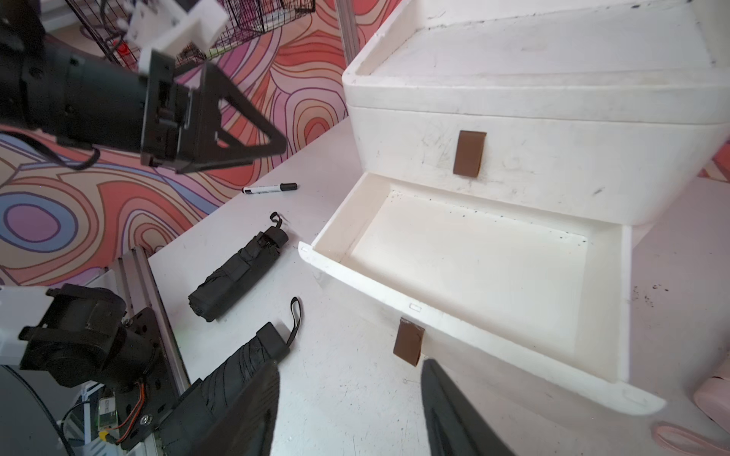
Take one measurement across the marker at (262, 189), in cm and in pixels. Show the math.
Physical size ≈ 14.2 cm
Edge pixels: (241, 191), (298, 186)
Size in the image = √((298 - 241)² + (191 - 186)²) = 57 px
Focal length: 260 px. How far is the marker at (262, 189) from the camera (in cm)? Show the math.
Distance from the camera = focal length × physical size / size in the image = 260 × 14.2 / 57 = 64.8 cm
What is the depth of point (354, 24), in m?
0.711
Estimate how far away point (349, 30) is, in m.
0.718
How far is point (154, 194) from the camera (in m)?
0.579
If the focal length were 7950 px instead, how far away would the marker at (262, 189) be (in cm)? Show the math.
Distance from the camera = focal length × physical size / size in the image = 7950 × 14.2 / 57 = 1980.5 cm
